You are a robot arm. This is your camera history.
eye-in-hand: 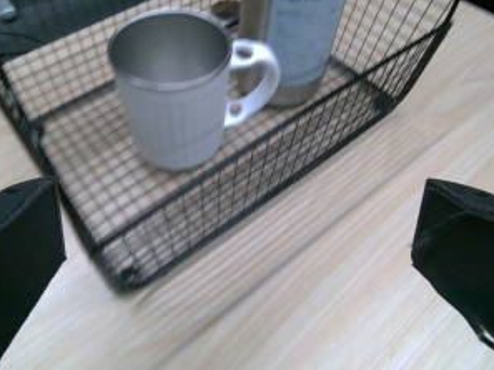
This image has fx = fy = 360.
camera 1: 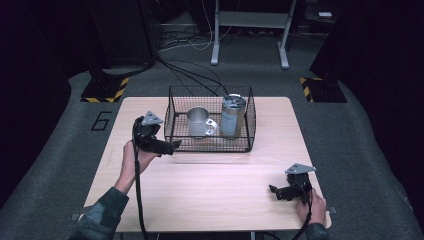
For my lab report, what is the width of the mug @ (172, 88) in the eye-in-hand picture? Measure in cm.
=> Approx. 11.5 cm
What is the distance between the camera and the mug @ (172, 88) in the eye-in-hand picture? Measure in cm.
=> Approx. 23.8 cm
